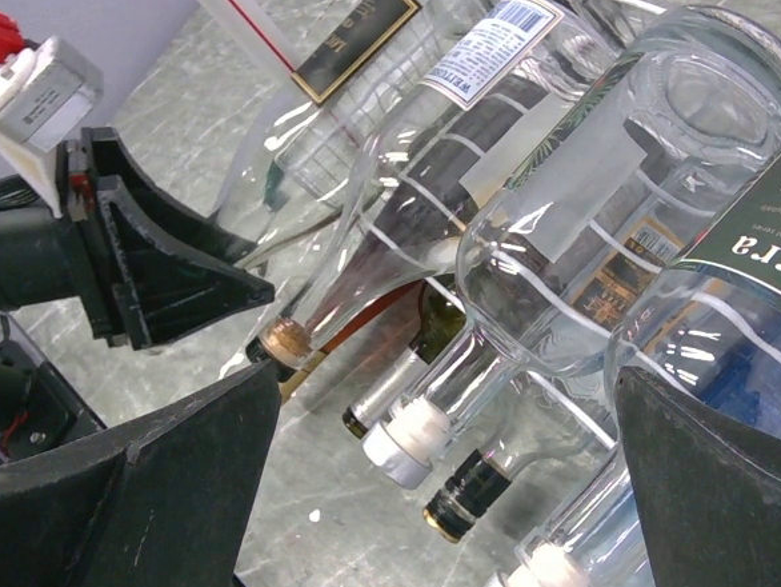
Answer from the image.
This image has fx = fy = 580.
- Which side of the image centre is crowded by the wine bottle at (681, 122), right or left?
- right
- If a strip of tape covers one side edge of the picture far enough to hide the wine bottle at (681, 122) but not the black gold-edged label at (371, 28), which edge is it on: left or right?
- right
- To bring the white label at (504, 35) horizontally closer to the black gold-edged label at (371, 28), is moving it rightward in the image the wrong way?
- yes
